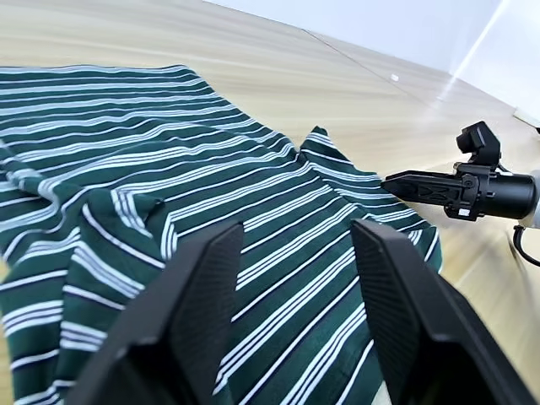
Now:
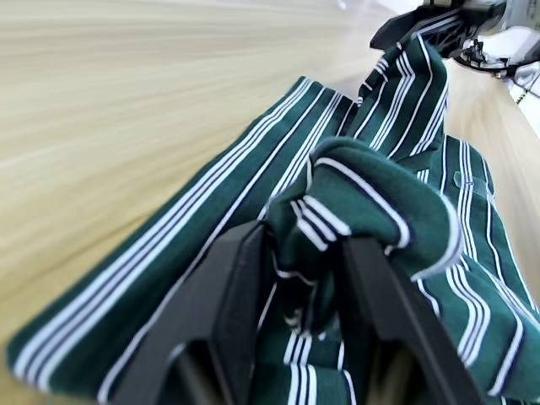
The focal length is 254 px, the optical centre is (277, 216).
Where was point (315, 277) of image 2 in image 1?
moved
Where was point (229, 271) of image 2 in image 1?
on the gripper
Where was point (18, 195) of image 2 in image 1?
out of view
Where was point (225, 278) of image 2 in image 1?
on the gripper
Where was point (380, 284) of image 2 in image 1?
on the gripper
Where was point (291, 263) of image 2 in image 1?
moved
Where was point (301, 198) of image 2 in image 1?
moved
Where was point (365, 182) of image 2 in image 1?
moved
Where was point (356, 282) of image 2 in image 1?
on the gripper
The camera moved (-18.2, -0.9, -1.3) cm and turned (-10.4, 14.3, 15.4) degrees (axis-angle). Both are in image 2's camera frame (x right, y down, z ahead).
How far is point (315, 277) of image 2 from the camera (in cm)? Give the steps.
In image 1: it moved, so can't triangulate
Depth ~ 8.4 cm
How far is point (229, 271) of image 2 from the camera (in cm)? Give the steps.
In image 1: it moves with the camera, so can't triangulate
Depth ~ 6.4 cm
